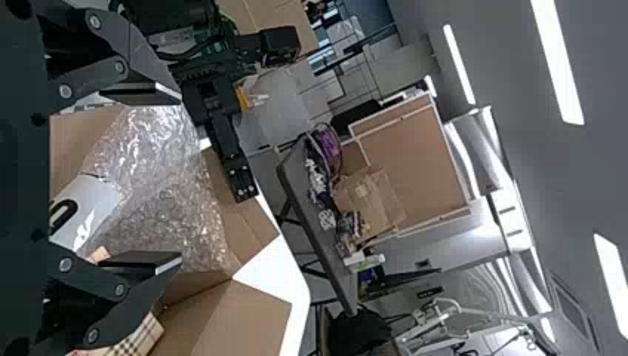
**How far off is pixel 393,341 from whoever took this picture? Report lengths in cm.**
205.3 cm

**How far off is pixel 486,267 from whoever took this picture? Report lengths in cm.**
476.5 cm

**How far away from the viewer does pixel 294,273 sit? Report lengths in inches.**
32.8 in

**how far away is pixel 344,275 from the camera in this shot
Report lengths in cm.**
150.0 cm

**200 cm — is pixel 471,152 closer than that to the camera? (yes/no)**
no

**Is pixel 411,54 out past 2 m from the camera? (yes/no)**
yes

